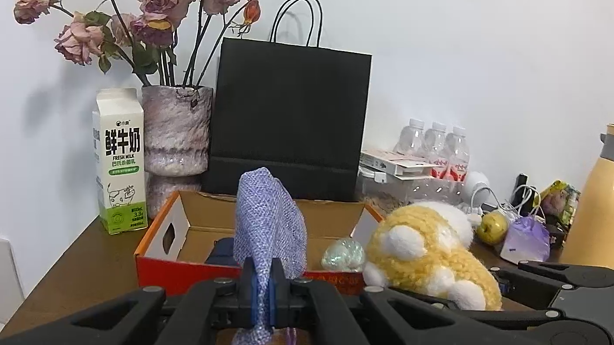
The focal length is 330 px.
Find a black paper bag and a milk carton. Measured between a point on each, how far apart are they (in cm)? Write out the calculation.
Black paper bag: at (290, 108), depth ≈ 51.6 cm
Milk carton: at (117, 115), depth ≈ 44.9 cm
Difference in the image plane ≈ 26.3 cm
Depth difference = 51.6 - 44.9 = 6.7 cm
Straight-line distance = √(difference in the image plane² + depth difference²) = √(26.3² + 6.7²) = 27.1 cm
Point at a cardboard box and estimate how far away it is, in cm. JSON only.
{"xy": [178, 242], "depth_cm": 46.5}
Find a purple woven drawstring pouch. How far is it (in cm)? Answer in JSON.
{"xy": [270, 228], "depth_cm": 15.3}
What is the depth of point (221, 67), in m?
0.496
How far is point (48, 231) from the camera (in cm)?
66.4
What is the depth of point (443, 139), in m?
0.651
